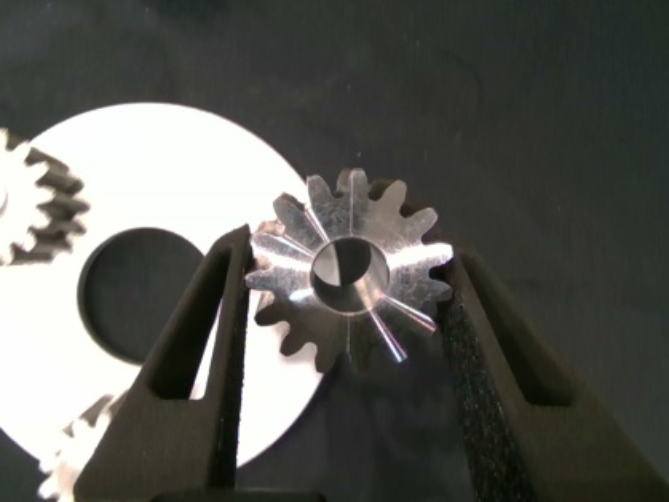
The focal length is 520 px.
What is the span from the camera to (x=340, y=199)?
0.104 meters

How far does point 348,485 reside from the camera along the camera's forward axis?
194 mm

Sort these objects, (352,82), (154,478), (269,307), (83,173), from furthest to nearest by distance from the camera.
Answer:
(352,82)
(83,173)
(269,307)
(154,478)

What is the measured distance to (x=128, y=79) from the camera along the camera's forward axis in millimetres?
186

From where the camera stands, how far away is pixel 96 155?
0.177 meters

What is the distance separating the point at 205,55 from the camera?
190 mm

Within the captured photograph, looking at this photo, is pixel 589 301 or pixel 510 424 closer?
pixel 510 424

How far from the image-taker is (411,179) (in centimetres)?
19.9

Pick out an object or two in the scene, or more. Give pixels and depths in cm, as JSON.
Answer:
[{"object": "white disc", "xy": [186, 165], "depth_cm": 18.2}]

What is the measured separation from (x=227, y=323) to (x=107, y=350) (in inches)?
4.33

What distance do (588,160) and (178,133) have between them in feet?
0.513

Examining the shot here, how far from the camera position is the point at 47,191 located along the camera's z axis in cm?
14.9

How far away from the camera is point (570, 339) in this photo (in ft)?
0.679

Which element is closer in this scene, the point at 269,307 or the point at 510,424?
the point at 510,424

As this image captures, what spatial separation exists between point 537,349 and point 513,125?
0.136 metres

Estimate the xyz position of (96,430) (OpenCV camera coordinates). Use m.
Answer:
(-0.072, 0.054, 0.150)

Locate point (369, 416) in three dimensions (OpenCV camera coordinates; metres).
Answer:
(0.013, 0.062, 0.195)

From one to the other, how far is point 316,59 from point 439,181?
6.5 cm
